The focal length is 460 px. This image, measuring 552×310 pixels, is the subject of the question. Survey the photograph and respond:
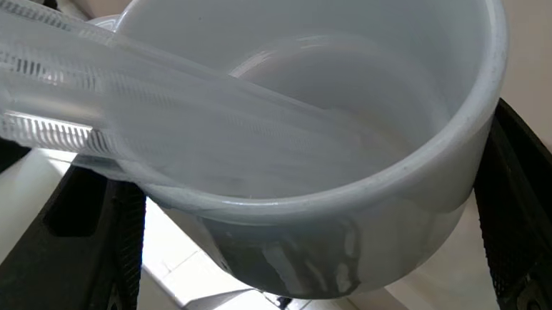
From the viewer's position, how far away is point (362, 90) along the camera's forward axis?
0.130 m

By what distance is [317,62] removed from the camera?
130 millimetres

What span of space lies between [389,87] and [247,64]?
0.040 m

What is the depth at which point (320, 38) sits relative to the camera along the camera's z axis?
0.417 ft

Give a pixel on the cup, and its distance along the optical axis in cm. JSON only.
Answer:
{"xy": [323, 98], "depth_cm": 13.4}

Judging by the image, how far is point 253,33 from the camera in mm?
124

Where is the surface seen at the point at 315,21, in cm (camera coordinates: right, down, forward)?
(1.1, -3.7, 12.4)

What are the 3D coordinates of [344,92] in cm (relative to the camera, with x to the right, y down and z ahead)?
(1.9, -1.8, 13.2)

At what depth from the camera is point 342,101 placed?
133mm

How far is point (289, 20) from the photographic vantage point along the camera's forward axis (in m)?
0.124

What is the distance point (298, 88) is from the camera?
13.3cm

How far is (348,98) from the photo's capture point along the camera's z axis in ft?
0.435
